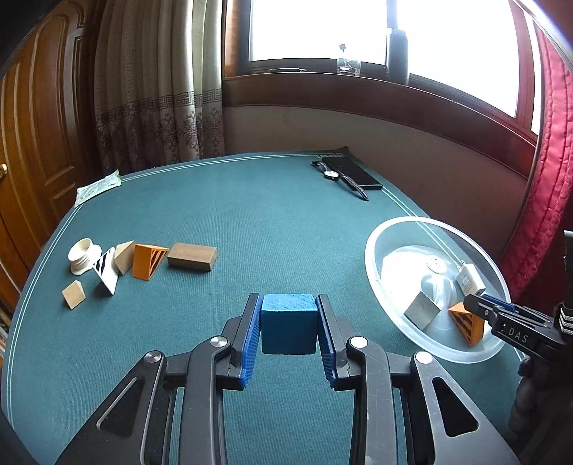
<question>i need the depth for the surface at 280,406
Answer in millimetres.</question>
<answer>139 mm</answer>
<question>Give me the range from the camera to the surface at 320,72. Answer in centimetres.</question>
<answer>52.8 cm</answer>
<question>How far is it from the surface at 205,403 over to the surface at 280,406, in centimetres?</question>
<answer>12.7 cm</answer>
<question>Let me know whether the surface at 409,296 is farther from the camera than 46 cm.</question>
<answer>No</answer>
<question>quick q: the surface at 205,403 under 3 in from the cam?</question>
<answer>Yes</answer>
